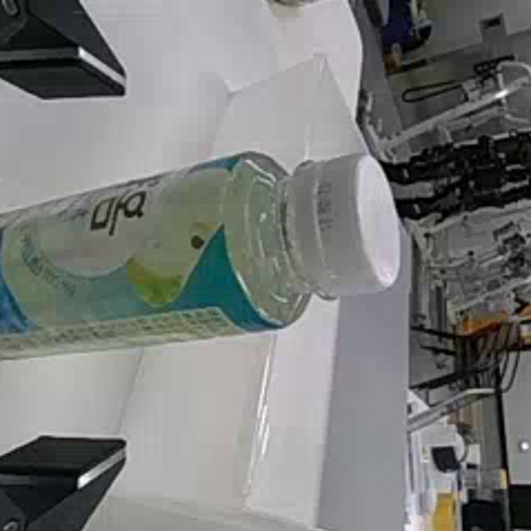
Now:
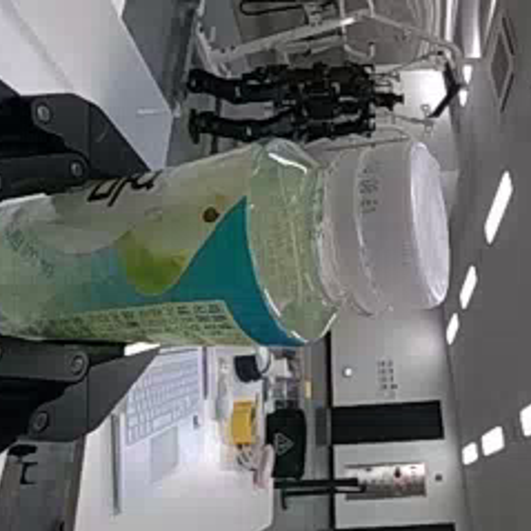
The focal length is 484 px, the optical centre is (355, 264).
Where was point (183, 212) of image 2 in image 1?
moved
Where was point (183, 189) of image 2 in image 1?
moved
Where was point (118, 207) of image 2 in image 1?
moved
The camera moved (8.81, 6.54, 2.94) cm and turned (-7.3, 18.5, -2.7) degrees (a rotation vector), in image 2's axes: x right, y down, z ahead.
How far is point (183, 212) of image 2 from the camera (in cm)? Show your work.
Match in image 1: it moved, so can't triangulate
Depth by eye ~ 12.3 cm
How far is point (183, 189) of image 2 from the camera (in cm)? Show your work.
Match in image 1: it moved, so can't triangulate
Depth by eye ~ 12.7 cm
